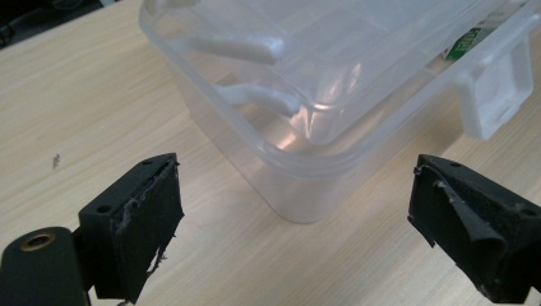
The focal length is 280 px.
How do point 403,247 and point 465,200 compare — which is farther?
point 403,247

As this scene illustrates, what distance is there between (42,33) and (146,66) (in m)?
0.173

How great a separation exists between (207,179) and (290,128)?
89 mm

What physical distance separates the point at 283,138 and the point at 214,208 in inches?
3.43

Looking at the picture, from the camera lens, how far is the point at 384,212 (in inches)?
8.45

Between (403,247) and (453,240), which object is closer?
(453,240)

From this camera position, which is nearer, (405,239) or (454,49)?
(405,239)

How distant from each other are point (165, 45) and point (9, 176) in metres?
0.195

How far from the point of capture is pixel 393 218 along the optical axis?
21.2cm

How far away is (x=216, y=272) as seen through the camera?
198mm

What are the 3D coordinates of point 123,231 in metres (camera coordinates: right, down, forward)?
(-0.035, 0.019, 0.066)

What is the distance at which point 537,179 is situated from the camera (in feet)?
0.726

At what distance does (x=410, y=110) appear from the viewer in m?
0.152

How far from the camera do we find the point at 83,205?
22.9 cm

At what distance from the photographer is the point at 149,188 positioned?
7.8cm

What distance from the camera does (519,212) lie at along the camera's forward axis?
0.060 metres

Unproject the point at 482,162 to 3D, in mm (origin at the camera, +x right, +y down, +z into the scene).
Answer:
(179, 8, 231)

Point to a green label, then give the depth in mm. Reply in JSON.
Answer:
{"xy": [467, 40], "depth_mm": 269}
